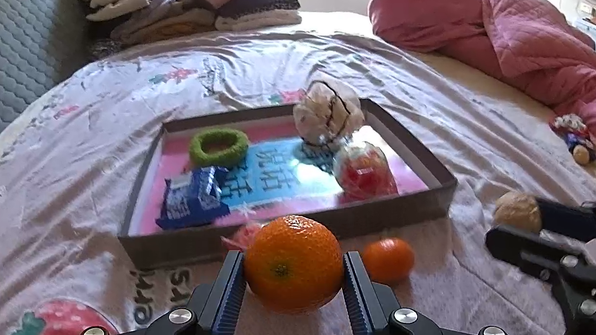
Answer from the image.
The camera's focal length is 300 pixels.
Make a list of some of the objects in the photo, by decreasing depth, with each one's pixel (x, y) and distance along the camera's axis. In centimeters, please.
green fuzzy ring: [226, 148]; 37.1 cm
blue snack packet: [193, 198]; 25.1 cm
red wrapped apple: [362, 169]; 25.1 cm

